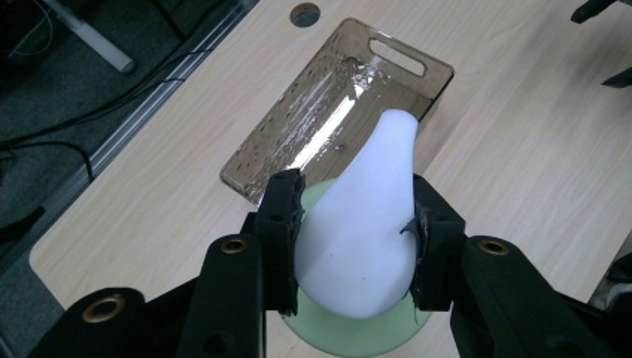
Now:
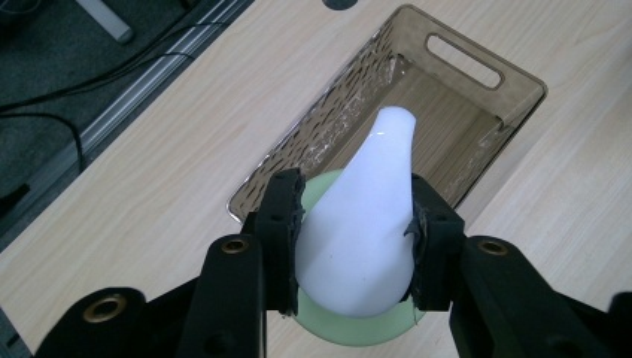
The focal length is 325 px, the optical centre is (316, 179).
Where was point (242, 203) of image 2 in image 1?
[232, 175]
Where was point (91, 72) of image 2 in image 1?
[98, 101]
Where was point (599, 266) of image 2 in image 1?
[516, 206]
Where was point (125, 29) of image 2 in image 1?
[128, 61]
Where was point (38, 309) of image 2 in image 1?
[72, 280]
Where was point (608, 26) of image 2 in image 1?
[513, 24]
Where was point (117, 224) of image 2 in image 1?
[133, 208]
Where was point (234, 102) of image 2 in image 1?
[224, 104]
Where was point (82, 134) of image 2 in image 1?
[92, 158]
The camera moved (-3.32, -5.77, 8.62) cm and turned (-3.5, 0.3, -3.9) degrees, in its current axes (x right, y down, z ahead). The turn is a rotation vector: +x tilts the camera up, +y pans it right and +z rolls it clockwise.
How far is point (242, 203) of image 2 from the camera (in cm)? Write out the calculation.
In image 1: (232, 175)
Lens distortion: small
Corrected for the turn = (232, 175) rotated by (3.5, -0.3, 3.9) degrees = (231, 149)
Shift in y = 149 − 203 = -54 px
Pixels from centre = 149 − 179 = -30 px
Depth = (focal length × move down − pixels from centre × move ahead) / shift = (325 × (-5.77) − (-30) × 8.62) / (-54) = (-1875.25 − (-258.6)) / (-54) = -1616.65 / (-54) = 29.9 cm
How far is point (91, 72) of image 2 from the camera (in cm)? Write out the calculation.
In image 1: (98, 101)
Lens distortion: small
Corrected for the turn = (98, 101) rotated by (3.5, -0.3, 3.9) degrees = (98, 64)
Shift in y = 64 − 72 = -8 px, too small to triangulate
Depth by eye ≈ 121.0 cm
